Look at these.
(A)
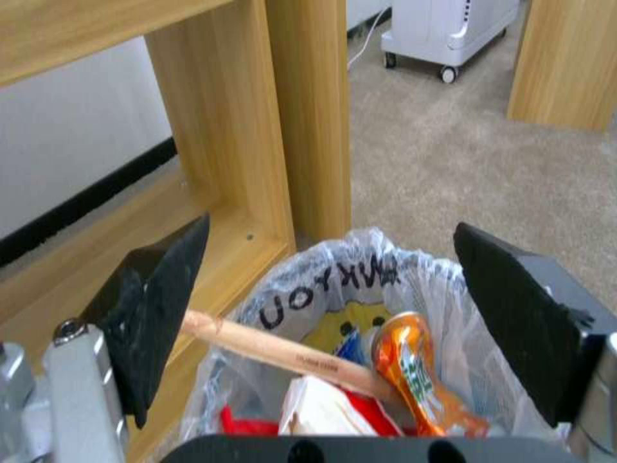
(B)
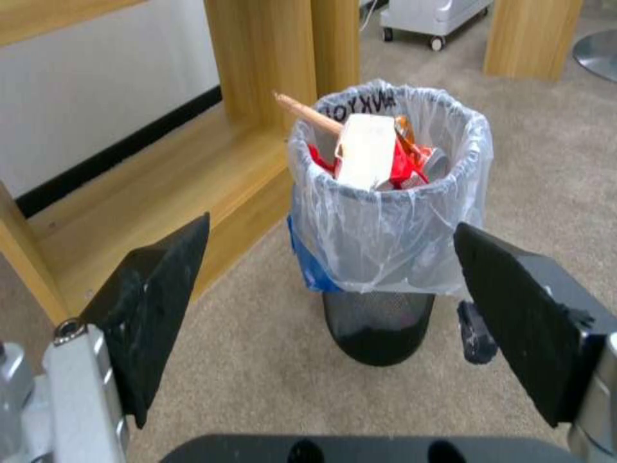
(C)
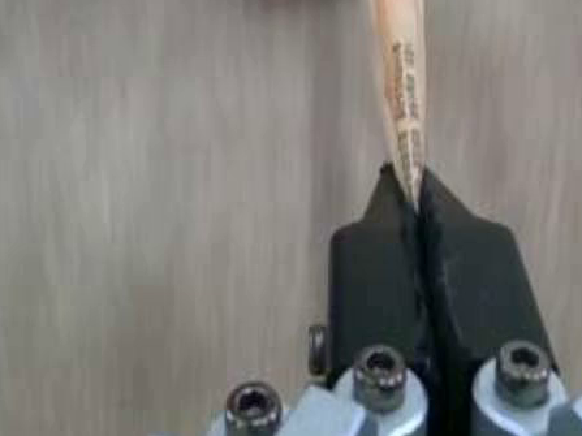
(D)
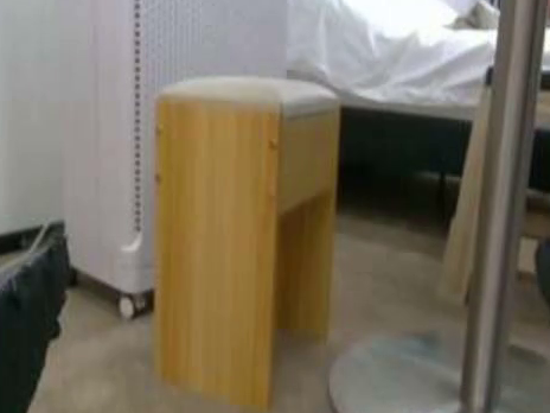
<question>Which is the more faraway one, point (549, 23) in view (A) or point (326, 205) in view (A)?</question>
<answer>Point (549, 23) in view (A) is the farther one.</answer>
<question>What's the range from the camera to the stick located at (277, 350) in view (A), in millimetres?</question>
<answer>The camera is 243 mm from the stick located at (277, 350) in view (A).</answer>
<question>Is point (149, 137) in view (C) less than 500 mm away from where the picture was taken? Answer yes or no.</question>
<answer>Yes.</answer>
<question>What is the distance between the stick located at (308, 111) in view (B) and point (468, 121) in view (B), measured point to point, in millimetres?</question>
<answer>Just about 219 mm.</answer>
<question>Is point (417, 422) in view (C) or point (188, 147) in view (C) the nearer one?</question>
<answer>point (417, 422) in view (C)</answer>
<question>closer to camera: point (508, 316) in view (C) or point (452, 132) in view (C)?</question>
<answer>It looks like point (508, 316) in view (C) is nearer.</answer>
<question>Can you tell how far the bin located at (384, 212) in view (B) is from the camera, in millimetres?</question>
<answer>Maybe 349 mm.</answer>
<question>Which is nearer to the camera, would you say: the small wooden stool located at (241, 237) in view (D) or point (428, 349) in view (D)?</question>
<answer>That's the small wooden stool located at (241, 237) in view (D).</answer>
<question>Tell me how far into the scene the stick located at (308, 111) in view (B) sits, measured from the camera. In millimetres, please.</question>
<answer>Roughly 451 mm from the viewpoint.</answer>
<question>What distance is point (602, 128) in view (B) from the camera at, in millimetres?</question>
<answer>The depth is 881 mm.</answer>
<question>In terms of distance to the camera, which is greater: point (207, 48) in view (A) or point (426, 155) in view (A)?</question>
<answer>Point (426, 155) in view (A) is more distant.</answer>
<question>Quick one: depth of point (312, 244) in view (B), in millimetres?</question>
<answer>The camera is 410 mm from point (312, 244) in view (B).</answer>
